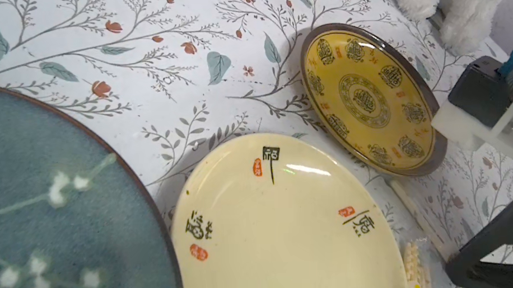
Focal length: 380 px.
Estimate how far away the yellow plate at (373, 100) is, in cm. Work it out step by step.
Actual span ≈ 14.8 cm
Edge pixels: (308, 36), (438, 165)
Span in the image = √((438 − 308)² + (165 − 36)²) = 183 px
Distance from the camera = focal length × actual span ÷ span in the image = 380 × 14.8 ÷ 183 = 30.7 cm
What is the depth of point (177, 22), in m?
0.292
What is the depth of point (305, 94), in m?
0.307
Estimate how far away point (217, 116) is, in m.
0.259
